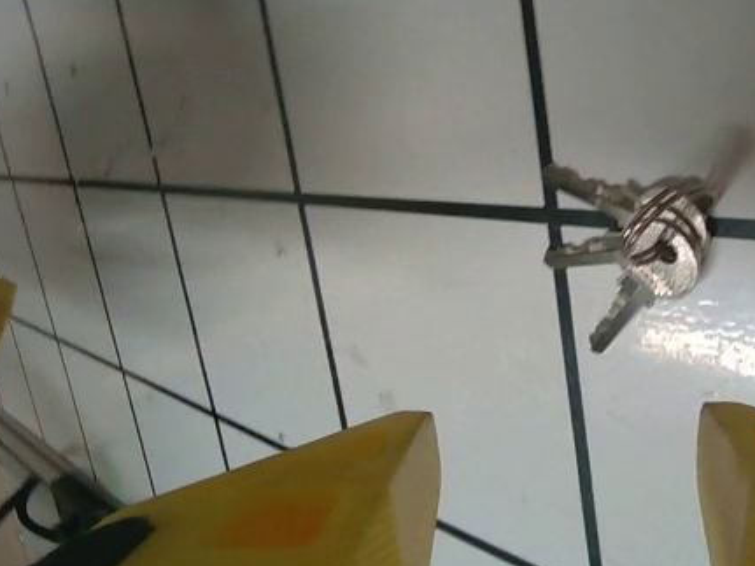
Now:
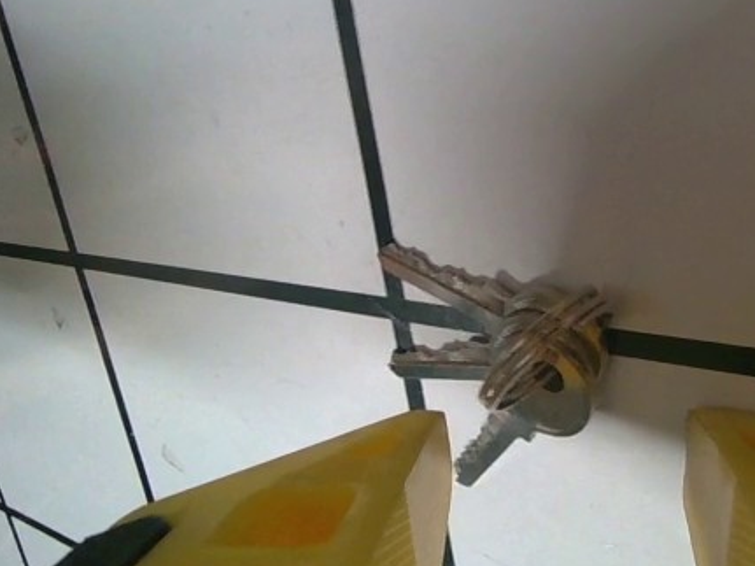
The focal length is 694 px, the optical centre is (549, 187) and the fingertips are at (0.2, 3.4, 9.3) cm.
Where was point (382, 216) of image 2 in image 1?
[545, 144]
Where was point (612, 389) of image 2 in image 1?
[714, 263]
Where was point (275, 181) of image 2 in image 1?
[464, 123]
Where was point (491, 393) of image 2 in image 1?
[621, 272]
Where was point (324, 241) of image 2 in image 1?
[498, 167]
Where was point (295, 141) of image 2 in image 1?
[481, 90]
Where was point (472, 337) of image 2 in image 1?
[607, 231]
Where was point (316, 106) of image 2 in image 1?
[499, 62]
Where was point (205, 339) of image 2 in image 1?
[397, 254]
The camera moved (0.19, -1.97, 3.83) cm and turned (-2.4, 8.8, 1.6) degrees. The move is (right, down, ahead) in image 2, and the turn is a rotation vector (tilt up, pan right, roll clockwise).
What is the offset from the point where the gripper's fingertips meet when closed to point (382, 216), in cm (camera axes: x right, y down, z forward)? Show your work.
In image 1: (545, 144)
Lens distortion: small
Without the rotation = (545, 144) rotated by (2.4, -8.8, -1.6) degrees = (436, 116)
Disparity in y = 116 - 216 = -100 px
Pixels from centre = 116 - 187 = -71 px
Depth = (focal length × move down - pixels from centre × move ahead) / disparity = (694 × (-1.97) - (-71) × 3.83) / (-100) = (-1367.18 - (-271.93)) / (-100) = -1095.25 / (-100) = 11.0 cm
Right of the camera = (x - centre x) × depth / focal length = (382 - 549) × 11.0 / 694 = -2.6 cm
Down from the camera = (y - centre y) × depth / focal length = (216 - 187) × 11.0 / 694 = 0.5 cm
From the fingertips = (right, down, depth) - fingertips = (-2.6, 0.5, 11.0) - (0.2, 3.4, 9.3) = (-2.8, -2.9, 1.7) cm
Would the fingertips close on that exact spot? no
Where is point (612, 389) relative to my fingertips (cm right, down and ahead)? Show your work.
In image 1: (714, 263)
Lens distortion: small
Without the rotation = (714, 263) rotated by (2.4, -8.8, -1.6) degrees = (606, 229)
Disparity in y = 229 - 389 = -160 px
Pixels from centre = 229 - 187 = 42 px
Depth = (focal length × move down - pixels from centre × move ahead) / disparity = (694 × (-1.97) - 42 × 3.83) / (-160) = (-1367.18 - 160.86) / (-160) = -1528.04 / (-160) = 9.6 cm
Right of the camera = (x - centre x) × depth / focal length = (612 - 549) × 9.6 / 694 = 0.9 cm
Down from the camera = (y - centre y) × depth / focal length = (389 - 187) × 9.6 / 694 = 2.8 cm
From the fingertips = (right, down, depth) - fingertips = (0.9, 2.8, 9.6) - (0.2, 3.4, 9.3) = (0.7, -0.6, 0.3) cm
Would the fingertips close on that exact spot? maybe
